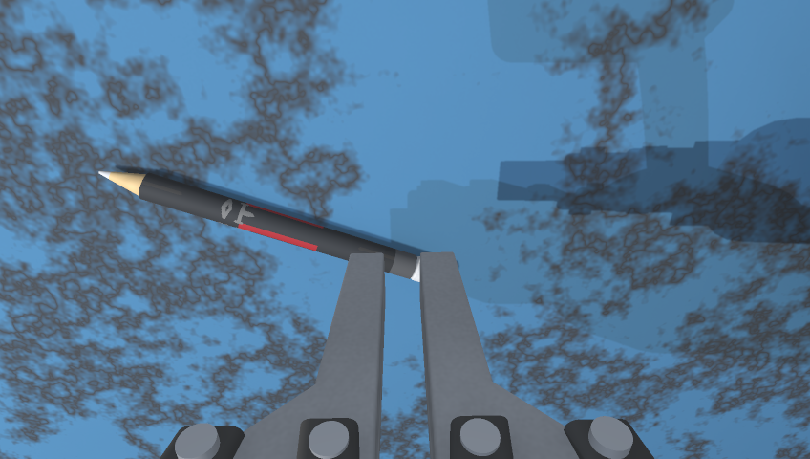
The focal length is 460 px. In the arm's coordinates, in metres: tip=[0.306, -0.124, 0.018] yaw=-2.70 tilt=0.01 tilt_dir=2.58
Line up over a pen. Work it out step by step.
Pen: at (262, 221)
Going straight down, the gripper lands at: (399, 178)
Gap right in the image ≈ -0.040 m
Gap up in the image ≈ -0.010 m
Image right, in the arm's axes = (cos(yaw), sin(yaw)) = (cos(-2.70), sin(-2.70)) = (-0.904, -0.427)
Image up, in the arm's axes = (-sin(yaw), cos(yaw)) = (0.427, -0.904)
Move = gap right * image right + gap up * image up = -0.040 * (-0.904, -0.427) + (-0.010) * (0.427, -0.904) = (0.032, 0.026) m
Goal = tip + move = (0.306, -0.124) + (0.032, 0.026) = (0.338, -0.098) m
Distance to move = sqrt(0.032^2 + 0.026^2) = 0.041 m
Lined up to begin with (within 0.02 m)? 0.041 >= 0.02, so no
